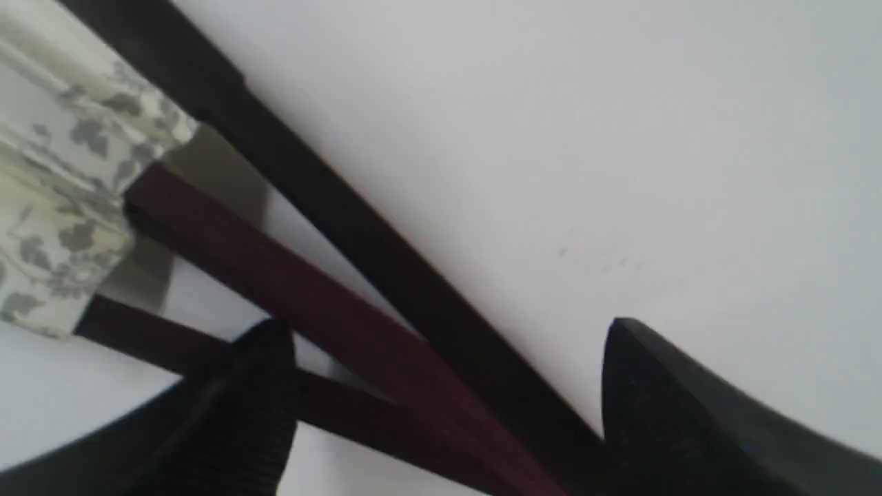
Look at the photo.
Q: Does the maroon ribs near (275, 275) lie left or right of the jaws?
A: left
